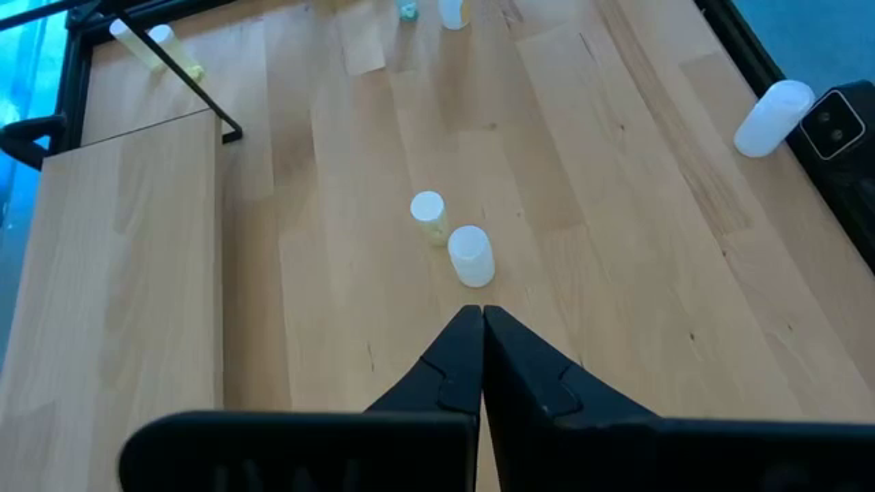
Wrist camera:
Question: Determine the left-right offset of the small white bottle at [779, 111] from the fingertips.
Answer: 25.1 cm to the right

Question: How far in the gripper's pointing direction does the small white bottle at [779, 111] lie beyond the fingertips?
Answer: 26.0 cm

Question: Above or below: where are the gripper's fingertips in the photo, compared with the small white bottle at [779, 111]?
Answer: below

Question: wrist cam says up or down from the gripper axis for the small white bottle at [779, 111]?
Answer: up

